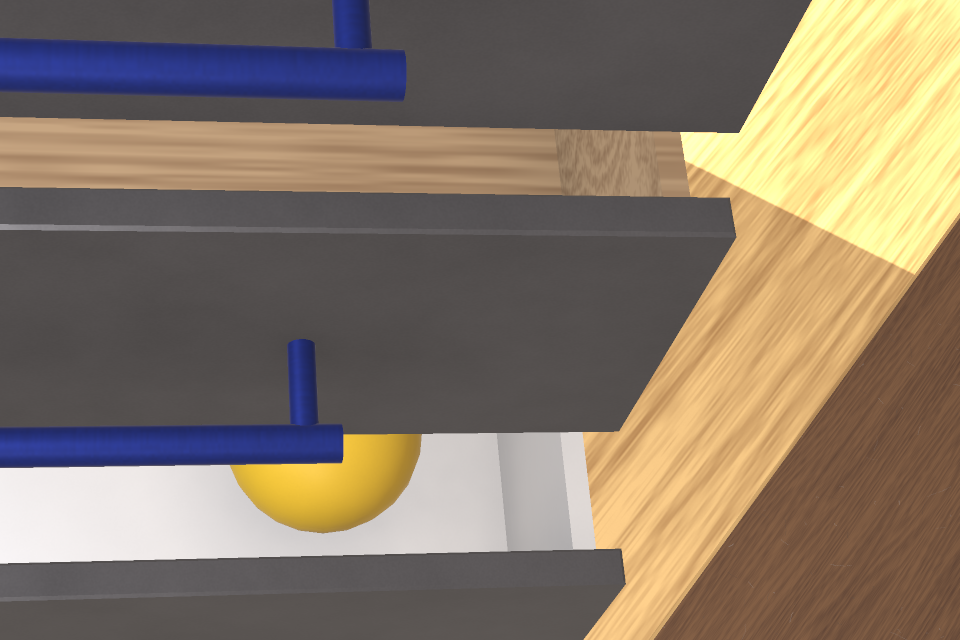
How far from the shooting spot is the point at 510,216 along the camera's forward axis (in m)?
0.445

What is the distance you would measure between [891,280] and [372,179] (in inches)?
18.20

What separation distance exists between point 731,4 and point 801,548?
1.293 meters

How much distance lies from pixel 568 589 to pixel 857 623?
1.119 m

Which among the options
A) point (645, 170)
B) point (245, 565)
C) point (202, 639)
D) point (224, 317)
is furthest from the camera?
point (202, 639)

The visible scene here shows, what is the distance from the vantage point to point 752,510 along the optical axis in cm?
164.8

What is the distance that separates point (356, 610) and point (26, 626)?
10.4 centimetres

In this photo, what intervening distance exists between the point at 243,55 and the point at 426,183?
247 mm

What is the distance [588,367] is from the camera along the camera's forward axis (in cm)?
52.1

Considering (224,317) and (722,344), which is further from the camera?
(722,344)

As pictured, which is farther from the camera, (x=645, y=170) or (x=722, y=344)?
(x=722, y=344)

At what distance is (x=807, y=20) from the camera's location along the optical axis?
3.432ft

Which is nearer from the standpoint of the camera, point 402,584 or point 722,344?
point 402,584

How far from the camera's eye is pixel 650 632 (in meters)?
0.856

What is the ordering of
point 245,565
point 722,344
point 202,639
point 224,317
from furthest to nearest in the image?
1. point 722,344
2. point 202,639
3. point 245,565
4. point 224,317

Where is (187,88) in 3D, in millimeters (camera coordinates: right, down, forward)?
(-59, -47, 353)

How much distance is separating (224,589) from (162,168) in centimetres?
14.4

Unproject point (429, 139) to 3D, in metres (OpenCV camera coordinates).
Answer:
(-0.018, -0.063, 0.606)

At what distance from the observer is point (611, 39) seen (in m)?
0.411

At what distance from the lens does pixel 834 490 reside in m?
1.672

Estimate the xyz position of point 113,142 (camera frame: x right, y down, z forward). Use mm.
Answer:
(-123, -59, 585)

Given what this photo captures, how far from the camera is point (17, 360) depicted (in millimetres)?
485

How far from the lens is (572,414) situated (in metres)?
0.553
